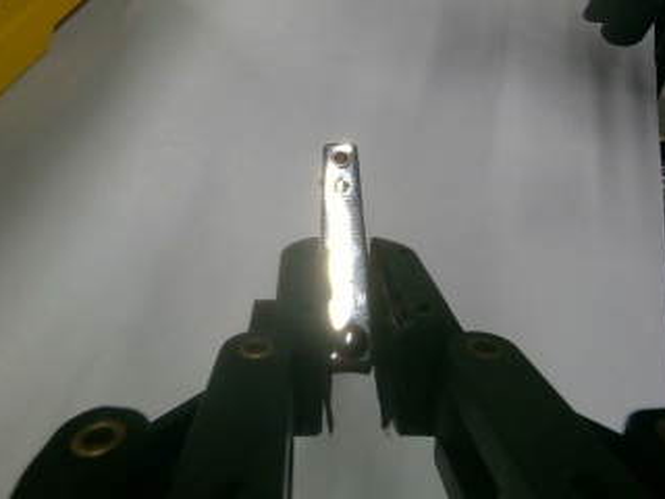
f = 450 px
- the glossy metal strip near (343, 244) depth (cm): 9.2
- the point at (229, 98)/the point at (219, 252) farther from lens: point at (229, 98)
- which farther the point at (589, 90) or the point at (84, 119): point at (589, 90)
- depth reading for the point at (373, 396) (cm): 17.5
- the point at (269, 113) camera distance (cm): 22.9
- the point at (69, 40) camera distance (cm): 22.2
